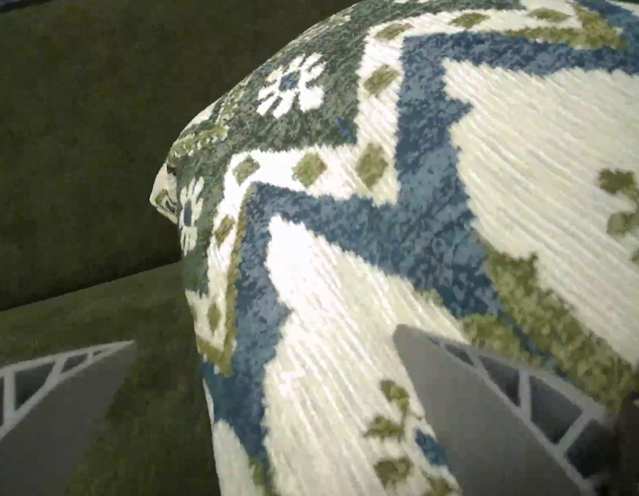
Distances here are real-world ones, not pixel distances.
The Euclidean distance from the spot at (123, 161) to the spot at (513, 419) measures 53.5 centimetres.
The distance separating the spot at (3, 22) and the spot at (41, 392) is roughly 67.5 centimetres.
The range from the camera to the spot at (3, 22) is 47.7 centimetres.
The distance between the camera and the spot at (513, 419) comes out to 7.3 centimetres.
